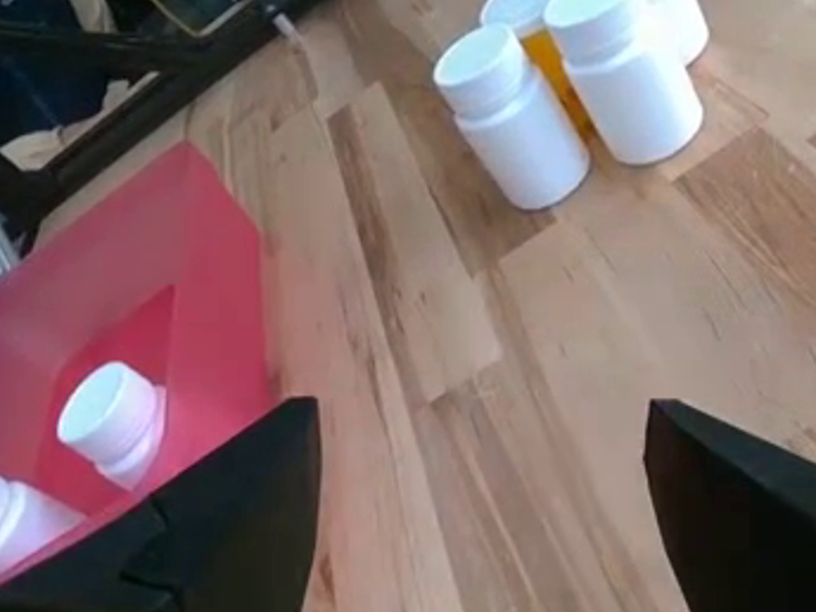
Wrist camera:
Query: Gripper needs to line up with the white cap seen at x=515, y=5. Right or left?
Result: right
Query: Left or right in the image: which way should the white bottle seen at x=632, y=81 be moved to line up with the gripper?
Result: left
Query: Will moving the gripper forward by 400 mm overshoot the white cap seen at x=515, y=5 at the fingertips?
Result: yes
